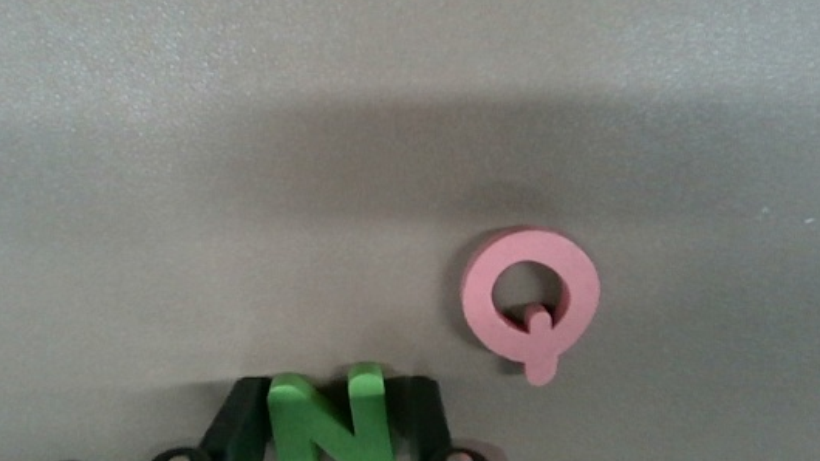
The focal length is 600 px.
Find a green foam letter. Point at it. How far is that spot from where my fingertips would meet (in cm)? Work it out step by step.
Where the fingertips would meet: at (335, 434), depth ≈ 16.4 cm
Green foam letter: at (308, 424), depth ≈ 15.1 cm
Forward = object depth − fingertip depth = 15.1 − 16.4 = -1.3 cm
Right of the fingertips ≈ -0.6 cm
Down from the fingertips ≈ -0.8 cm
Distance = √(forward² + right² + down²) = √((-1.3)² + (-0.6)² + (-0.8)²) = 1.6 cm
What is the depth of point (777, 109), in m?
0.15
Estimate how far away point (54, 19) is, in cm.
14.0
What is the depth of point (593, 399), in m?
0.16
